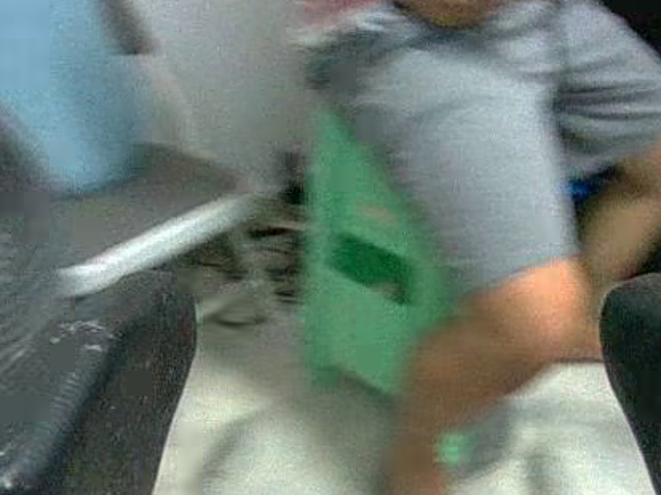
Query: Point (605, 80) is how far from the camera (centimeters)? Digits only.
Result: 88.1
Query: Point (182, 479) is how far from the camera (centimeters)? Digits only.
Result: 104.4
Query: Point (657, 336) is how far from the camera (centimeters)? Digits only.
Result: 8.5
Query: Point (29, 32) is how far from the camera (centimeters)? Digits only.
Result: 100.8
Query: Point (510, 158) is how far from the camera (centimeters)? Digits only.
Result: 69.7
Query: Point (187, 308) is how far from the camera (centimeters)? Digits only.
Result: 9.8
